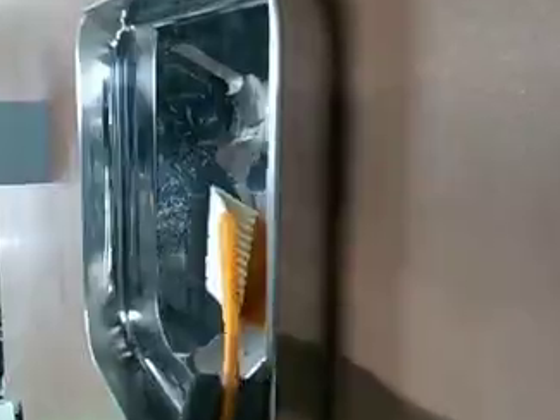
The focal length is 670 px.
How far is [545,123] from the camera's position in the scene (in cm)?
11.4

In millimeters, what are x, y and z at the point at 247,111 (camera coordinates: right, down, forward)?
(-11, -35, 230)

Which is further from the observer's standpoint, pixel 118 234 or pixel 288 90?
pixel 118 234

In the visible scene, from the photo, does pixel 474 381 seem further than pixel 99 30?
No

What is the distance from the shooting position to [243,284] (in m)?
0.213

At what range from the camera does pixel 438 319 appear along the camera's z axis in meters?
0.145

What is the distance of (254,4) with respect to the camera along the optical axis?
0.215 metres

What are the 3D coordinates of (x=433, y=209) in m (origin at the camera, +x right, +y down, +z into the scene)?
(0.033, 0.000, 0.144)

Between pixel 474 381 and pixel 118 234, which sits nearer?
pixel 474 381

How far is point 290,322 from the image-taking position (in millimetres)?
173

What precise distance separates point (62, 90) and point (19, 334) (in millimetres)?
755

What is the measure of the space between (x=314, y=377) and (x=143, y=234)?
0.200 metres

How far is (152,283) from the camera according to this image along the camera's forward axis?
35.9 centimetres

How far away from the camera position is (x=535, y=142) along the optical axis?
117 millimetres

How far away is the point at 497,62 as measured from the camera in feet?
0.406

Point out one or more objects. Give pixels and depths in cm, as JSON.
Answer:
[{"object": "orange-handled brush", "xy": [231, 272], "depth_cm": 21.1}]

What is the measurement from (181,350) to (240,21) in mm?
162

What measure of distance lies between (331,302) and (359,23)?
0.075 m
